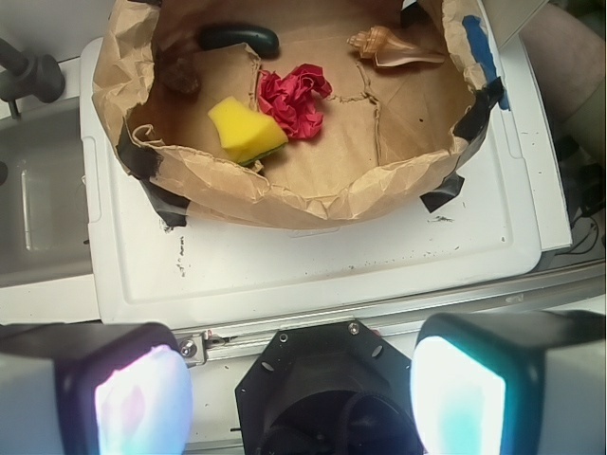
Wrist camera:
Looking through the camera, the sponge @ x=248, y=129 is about 24.1 centimetres away.
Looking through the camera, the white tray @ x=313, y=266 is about 28.2 centimetres away.
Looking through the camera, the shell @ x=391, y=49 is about 26.8 centimetres away.
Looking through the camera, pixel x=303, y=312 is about 28.2 centimetres away.
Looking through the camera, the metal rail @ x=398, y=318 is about 27.7 centimetres away.
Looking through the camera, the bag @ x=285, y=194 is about 15.3 centimetres away.
